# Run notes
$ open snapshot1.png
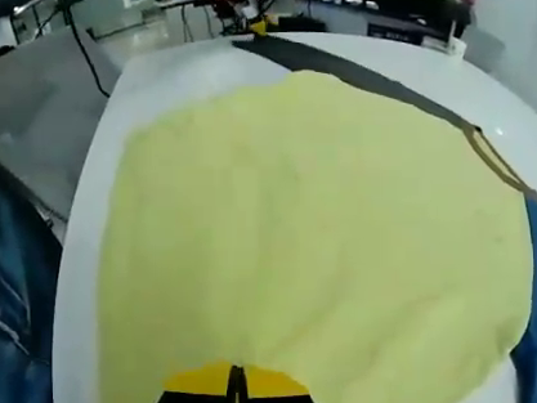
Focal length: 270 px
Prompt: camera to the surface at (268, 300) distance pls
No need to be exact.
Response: ~14cm

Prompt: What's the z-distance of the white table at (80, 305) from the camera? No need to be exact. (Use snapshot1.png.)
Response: ~13cm

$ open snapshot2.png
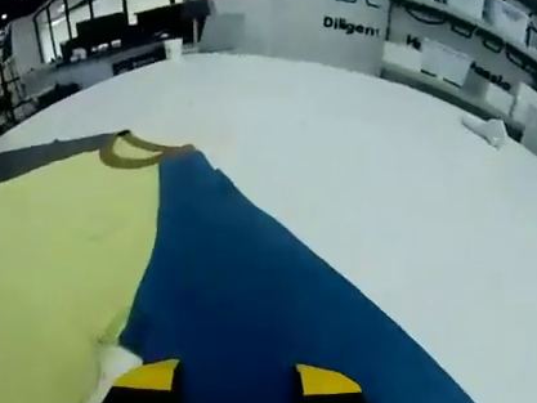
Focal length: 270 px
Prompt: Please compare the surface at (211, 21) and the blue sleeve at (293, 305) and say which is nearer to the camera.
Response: the blue sleeve at (293, 305)

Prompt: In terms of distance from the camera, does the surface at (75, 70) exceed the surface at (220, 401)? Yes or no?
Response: yes

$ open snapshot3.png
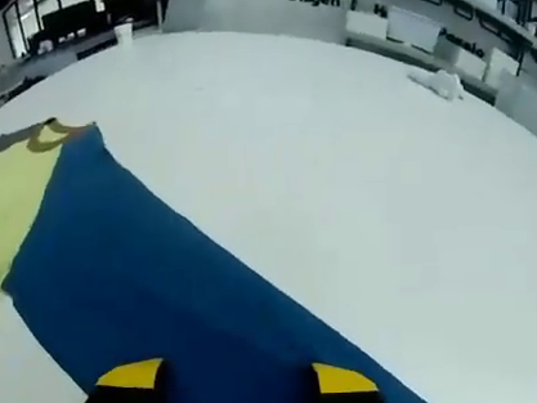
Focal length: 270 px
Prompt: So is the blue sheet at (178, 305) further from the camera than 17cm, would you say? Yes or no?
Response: no

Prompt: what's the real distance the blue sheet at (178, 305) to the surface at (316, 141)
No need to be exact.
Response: ~20cm

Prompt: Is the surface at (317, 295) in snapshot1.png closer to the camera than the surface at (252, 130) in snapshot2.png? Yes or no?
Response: yes

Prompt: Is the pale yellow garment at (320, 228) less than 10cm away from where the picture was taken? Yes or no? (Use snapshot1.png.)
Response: no

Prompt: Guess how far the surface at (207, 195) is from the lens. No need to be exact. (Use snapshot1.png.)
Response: ~19cm

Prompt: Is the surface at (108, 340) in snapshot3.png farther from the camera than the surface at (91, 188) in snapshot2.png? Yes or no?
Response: no

